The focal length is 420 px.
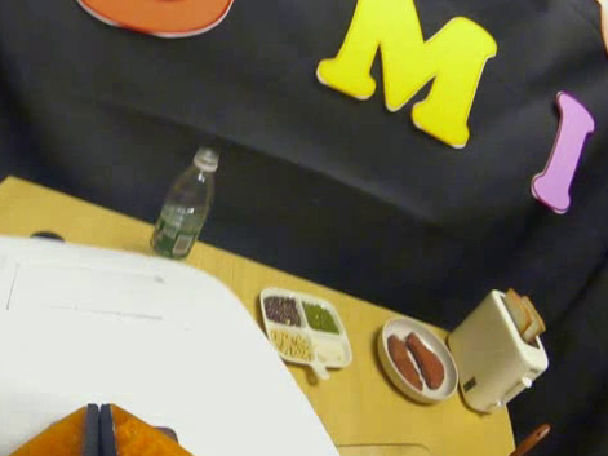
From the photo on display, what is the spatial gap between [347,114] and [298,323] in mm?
402

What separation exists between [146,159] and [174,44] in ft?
0.748

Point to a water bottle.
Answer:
(185, 206)

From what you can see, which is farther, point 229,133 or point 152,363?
point 229,133

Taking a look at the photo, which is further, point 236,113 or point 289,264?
point 289,264

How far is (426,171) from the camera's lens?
2.618 ft

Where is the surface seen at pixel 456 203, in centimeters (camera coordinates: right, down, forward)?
(33.5, -5.7, 83.7)

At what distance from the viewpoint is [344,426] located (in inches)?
18.80

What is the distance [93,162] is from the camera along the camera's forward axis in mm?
621

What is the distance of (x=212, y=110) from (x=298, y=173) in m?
0.196

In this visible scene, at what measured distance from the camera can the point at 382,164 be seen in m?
0.770

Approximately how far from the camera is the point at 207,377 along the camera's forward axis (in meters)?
0.201

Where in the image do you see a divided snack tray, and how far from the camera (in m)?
(306, 328), 0.592 m

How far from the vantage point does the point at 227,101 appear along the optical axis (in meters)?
0.641

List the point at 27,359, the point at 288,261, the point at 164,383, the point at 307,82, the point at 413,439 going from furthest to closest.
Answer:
the point at 288,261
the point at 307,82
the point at 413,439
the point at 164,383
the point at 27,359

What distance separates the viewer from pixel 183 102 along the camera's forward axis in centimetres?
62.1

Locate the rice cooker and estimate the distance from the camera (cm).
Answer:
[61,354], 16.7 cm

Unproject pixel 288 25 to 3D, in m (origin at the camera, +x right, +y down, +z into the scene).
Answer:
(0.011, -0.372, 0.617)

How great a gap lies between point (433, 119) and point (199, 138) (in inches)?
17.61

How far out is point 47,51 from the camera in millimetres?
511
